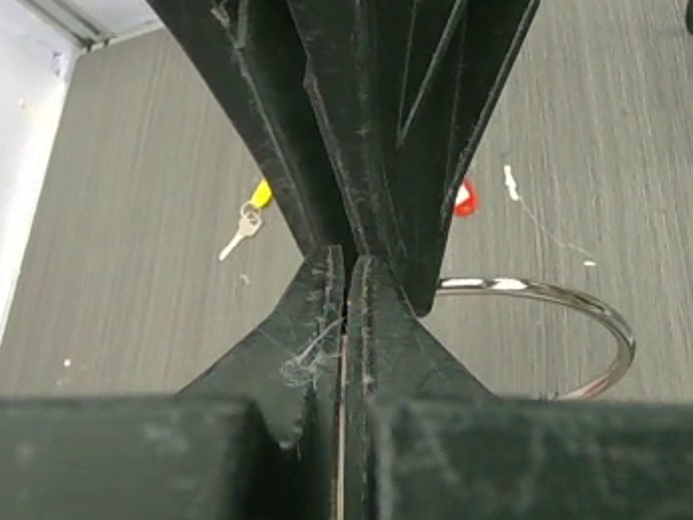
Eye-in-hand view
- the spot at (557, 336) depth value (cm): 54
- the spot at (157, 203) depth value (cm): 78
- the spot at (386, 272) depth value (cm): 13
- the spot at (400, 296) depth value (cm): 12
- the spot at (75, 121) depth value (cm): 91
- the spot at (17, 47) depth value (cm): 90
- the spot at (256, 93) depth (cm): 15
- spatial distance the spot at (557, 336) to the spot at (157, 203) (cm): 42
